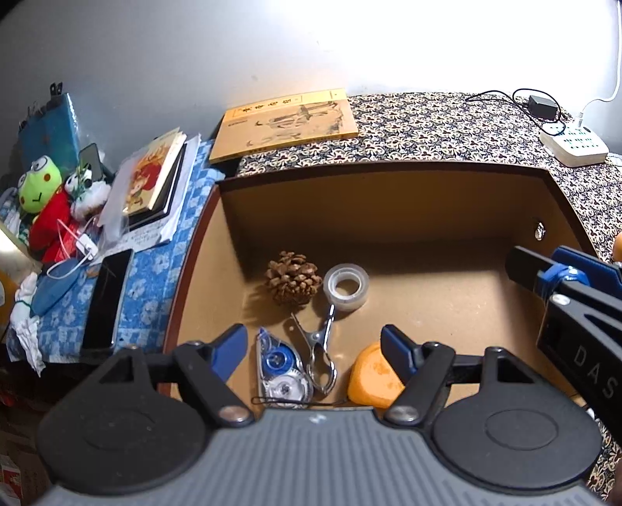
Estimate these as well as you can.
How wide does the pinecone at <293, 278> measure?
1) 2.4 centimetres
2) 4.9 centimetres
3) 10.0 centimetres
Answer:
2)
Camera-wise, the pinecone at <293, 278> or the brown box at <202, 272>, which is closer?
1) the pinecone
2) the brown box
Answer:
2)
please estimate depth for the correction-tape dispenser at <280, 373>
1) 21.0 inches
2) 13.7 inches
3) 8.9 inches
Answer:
3)
